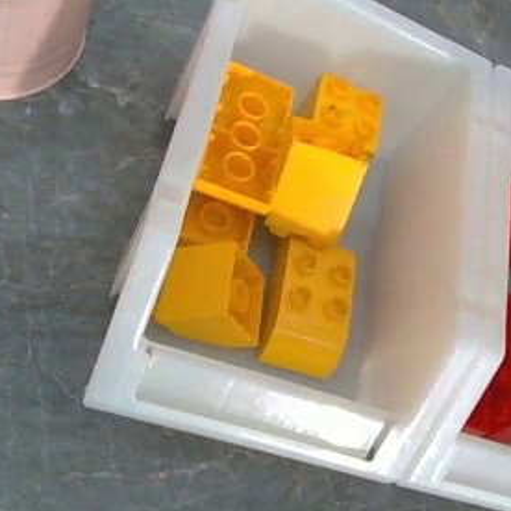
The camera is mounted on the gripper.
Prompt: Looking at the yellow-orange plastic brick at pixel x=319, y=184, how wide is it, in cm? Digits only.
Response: 3.1

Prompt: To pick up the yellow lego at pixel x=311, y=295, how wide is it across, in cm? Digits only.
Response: 3.5

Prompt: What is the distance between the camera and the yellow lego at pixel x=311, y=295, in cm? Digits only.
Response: 29.7

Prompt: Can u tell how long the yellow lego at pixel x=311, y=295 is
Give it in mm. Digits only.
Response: 53

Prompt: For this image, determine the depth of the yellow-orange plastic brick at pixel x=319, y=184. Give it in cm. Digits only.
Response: 29.0

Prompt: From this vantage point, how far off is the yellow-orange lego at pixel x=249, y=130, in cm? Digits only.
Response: 29.8

